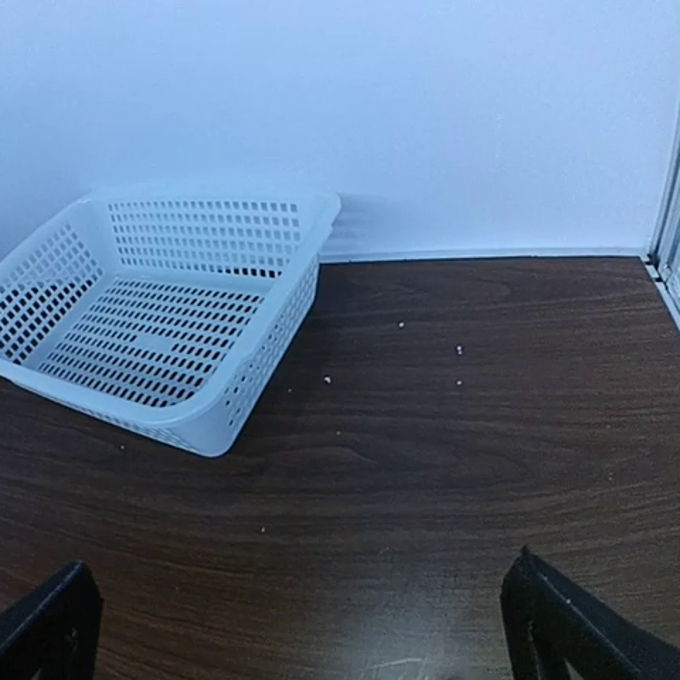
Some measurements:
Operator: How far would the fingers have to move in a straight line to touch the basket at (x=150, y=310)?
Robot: roughly 0.446 metres
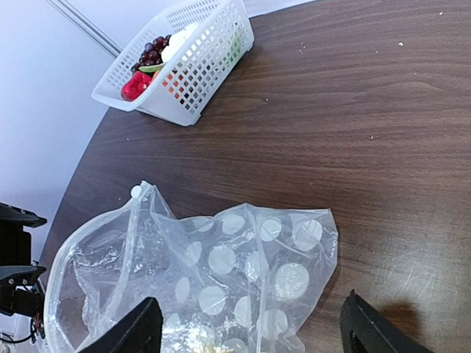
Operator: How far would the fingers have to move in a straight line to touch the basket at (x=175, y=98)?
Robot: roughly 0.301 metres
